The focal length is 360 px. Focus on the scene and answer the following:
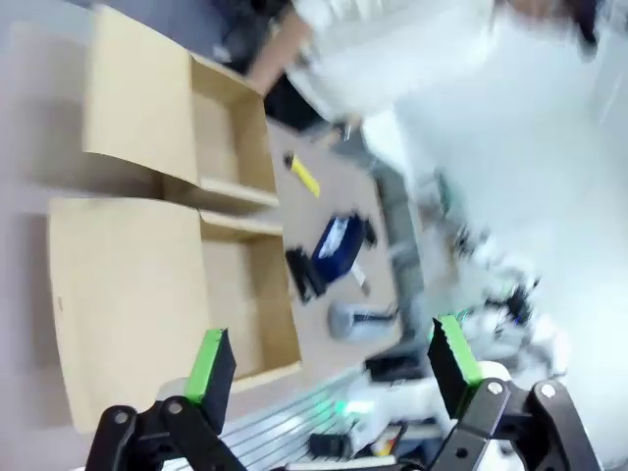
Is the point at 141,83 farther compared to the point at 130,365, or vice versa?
the point at 141,83

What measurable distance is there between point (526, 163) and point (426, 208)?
2.116 m

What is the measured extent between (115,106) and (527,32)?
304.0 centimetres

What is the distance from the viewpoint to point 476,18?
2.125 ft

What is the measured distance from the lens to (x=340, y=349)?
2.760ft

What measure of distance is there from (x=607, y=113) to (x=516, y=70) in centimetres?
138.1

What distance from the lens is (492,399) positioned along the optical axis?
0.283 ft

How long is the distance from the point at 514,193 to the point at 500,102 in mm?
1002

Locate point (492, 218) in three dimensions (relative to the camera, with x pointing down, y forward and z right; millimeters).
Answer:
(-243, 3537, 1938)

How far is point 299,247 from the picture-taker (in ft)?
2.464

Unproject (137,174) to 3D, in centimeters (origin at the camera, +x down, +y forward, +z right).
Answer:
(-9.9, 47.9, -26.1)

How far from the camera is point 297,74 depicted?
85.5 cm

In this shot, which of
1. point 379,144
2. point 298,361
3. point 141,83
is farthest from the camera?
point 379,144

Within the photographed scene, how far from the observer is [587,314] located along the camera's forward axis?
9.230 ft

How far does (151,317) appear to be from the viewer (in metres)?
0.357

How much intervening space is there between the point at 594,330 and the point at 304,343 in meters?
3.566

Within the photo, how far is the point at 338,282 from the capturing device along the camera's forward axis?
90.6 centimetres

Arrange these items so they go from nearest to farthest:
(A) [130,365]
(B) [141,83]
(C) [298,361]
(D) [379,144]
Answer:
(A) [130,365], (B) [141,83], (C) [298,361], (D) [379,144]

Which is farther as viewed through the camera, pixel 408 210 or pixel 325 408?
pixel 408 210

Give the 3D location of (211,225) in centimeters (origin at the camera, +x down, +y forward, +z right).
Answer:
(-2.2, 49.4, -14.6)

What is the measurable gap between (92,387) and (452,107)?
3.605m

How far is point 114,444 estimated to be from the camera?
0.247 ft

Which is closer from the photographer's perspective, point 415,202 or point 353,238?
point 353,238
